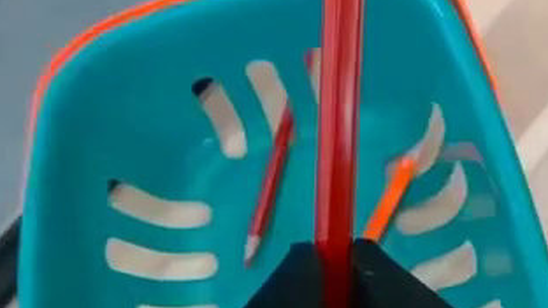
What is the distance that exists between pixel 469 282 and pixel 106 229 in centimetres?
15.5

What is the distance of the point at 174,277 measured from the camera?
26.7cm

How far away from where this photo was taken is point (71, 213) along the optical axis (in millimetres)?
209

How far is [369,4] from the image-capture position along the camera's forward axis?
21.4cm

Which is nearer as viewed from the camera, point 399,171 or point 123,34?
point 123,34

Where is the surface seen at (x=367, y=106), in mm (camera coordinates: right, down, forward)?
(45, -23, 274)

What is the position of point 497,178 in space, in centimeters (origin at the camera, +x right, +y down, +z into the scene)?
(6.4, 0.7, 16.1)

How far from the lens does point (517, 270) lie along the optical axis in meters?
0.156

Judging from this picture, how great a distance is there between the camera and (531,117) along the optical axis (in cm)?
26.6

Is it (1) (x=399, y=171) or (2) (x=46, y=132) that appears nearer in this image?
(2) (x=46, y=132)

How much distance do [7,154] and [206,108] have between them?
1059mm

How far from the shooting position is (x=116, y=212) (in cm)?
23.7

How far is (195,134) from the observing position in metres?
0.275

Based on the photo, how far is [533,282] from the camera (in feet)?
0.487

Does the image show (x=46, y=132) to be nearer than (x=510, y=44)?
Yes

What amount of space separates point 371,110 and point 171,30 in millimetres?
102

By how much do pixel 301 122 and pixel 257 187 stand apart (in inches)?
1.53
